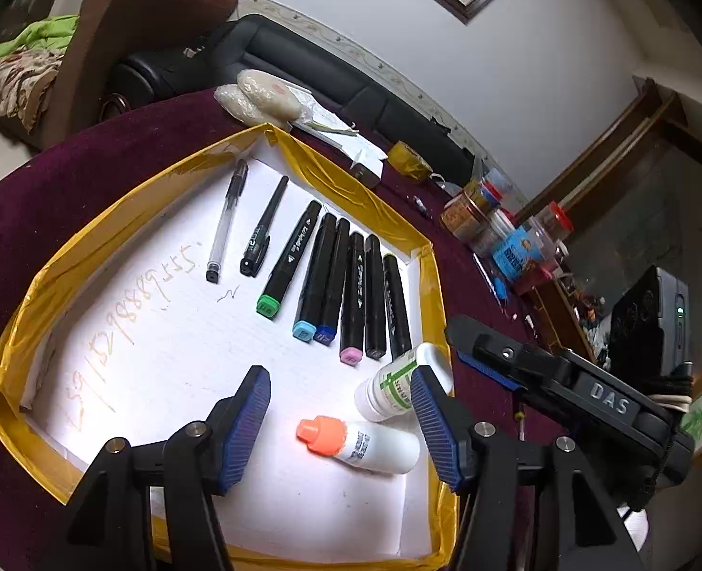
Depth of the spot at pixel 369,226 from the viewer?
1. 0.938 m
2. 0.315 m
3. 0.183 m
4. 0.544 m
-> 2
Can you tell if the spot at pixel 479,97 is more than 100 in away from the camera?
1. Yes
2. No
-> 2
